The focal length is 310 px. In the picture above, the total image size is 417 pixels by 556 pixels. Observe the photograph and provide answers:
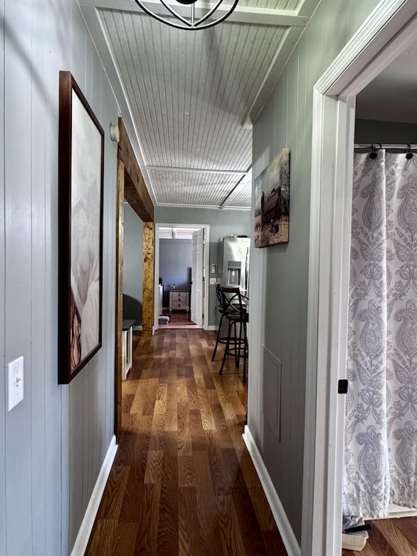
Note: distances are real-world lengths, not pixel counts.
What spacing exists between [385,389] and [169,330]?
16.6ft

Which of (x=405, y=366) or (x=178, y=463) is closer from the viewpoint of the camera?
(x=405, y=366)

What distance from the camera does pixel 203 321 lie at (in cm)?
644

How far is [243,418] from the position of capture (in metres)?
2.76

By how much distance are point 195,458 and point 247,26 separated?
256 centimetres

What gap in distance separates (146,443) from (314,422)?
5.15ft

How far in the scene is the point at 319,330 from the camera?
1221mm

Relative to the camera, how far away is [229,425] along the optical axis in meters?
2.62

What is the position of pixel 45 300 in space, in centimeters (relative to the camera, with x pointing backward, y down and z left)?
(-106, 8, 55)

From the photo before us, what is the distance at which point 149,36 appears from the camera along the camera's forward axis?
5.02 feet

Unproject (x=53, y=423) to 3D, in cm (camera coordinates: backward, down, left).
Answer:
(-114, 52, 56)

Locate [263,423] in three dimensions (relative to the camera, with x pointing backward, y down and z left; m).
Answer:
(-2.01, 0.94, -0.36)

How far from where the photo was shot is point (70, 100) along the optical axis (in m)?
1.17

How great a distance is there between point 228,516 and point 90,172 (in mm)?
1919

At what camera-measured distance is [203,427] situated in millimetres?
2593

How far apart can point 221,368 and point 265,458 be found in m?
1.92

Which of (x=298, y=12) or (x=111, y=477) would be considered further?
(x=111, y=477)

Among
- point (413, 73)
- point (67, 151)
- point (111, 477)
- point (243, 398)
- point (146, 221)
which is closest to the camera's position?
point (67, 151)

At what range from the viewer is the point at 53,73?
1.10 metres

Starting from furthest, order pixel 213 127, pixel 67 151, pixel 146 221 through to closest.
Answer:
pixel 146 221 > pixel 213 127 > pixel 67 151

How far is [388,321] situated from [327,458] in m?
0.77

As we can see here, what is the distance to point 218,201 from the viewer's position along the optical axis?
5603 mm

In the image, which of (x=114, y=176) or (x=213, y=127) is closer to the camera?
(x=114, y=176)
